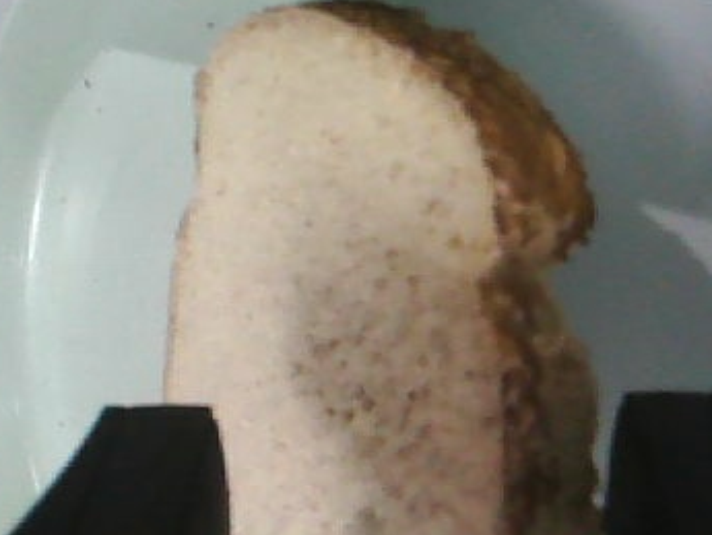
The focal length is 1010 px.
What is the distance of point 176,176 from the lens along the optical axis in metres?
0.230

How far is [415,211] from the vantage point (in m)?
0.129

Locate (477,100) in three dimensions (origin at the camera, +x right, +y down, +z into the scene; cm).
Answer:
(1.5, -2.0, 12.2)

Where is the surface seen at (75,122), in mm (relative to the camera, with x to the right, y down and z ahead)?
(-70, -36, 254)

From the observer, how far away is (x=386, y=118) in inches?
5.21

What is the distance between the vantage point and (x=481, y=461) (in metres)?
0.121

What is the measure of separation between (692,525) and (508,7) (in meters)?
0.098

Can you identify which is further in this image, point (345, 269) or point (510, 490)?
point (345, 269)

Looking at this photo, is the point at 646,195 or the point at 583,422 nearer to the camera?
the point at 583,422

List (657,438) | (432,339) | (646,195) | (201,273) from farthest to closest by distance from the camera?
1. (201,273)
2. (646,195)
3. (432,339)
4. (657,438)

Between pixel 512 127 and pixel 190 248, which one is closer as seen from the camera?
pixel 512 127

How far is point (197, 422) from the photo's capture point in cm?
11.9

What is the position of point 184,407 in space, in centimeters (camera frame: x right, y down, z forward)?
(-2.0, 1.6, 12.2)

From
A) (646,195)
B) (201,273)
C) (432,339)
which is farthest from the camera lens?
(201,273)

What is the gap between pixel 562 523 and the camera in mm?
118

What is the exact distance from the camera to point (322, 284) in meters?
0.145

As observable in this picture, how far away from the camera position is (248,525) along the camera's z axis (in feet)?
0.535

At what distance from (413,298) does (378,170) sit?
0.70 inches

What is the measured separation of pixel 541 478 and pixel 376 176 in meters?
0.044

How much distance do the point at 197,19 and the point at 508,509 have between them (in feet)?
0.450

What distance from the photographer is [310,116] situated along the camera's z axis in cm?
14.5

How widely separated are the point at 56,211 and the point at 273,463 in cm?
13.4
